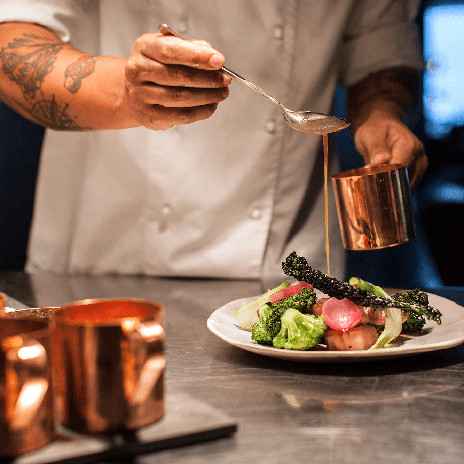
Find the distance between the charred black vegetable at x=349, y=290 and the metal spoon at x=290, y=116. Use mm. 232 millimeters
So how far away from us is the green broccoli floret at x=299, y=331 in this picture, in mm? 698 millimeters
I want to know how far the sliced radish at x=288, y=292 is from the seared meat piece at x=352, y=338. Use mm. 100 millimeters
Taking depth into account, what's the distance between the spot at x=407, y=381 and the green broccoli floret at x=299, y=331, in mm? 104 millimeters
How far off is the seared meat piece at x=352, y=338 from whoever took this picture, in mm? 698 millimeters
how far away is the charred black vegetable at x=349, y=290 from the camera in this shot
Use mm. 696 millimeters
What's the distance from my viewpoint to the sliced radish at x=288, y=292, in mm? 776 millimeters
